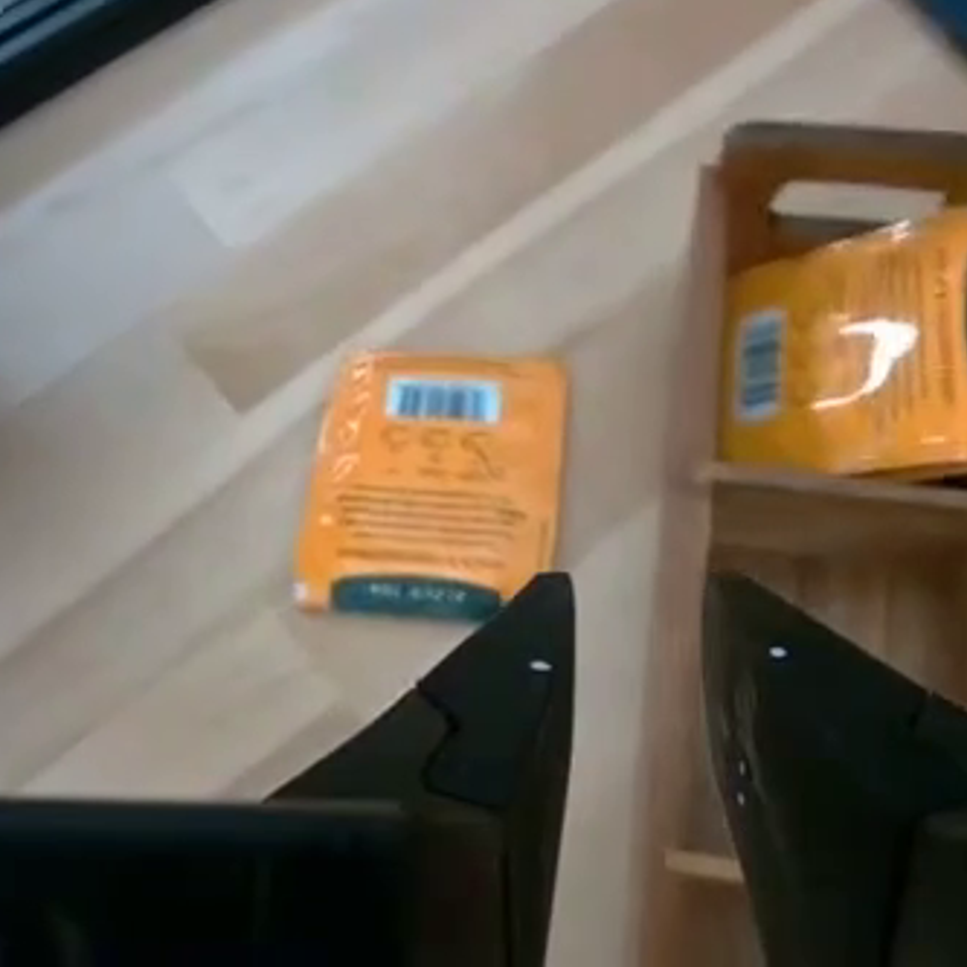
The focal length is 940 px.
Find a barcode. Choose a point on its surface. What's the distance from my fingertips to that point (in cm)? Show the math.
Where the fingertips would meet: at (610, 621), depth ~ 11.0 cm
Barcode: at (419, 399), depth ~ 25.6 cm
Forward = object depth - fingertip depth = 25.6 - 11.0 = 14.6 cm
Right of the fingertips ~ -3.8 cm
Down from the fingertips ~ -3.5 cm
Distance = sqrt(forward**2 + right**2 + down**2) = sqrt(14.6**2 + (-3.8)**2 + (-3.5)**2) = 15.5 cm
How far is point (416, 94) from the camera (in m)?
0.306
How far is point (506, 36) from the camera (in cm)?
31.5
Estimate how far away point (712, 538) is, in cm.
22.7
